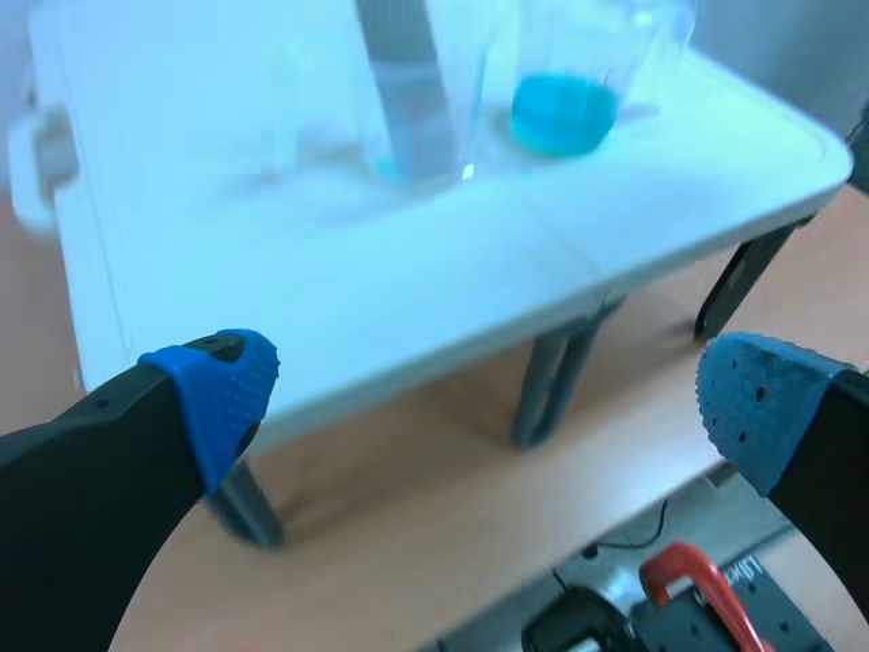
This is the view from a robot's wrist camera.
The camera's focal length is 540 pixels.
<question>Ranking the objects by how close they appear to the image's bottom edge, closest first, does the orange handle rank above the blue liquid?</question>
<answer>yes</answer>
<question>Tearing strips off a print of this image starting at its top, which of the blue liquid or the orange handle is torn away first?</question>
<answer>the blue liquid</answer>
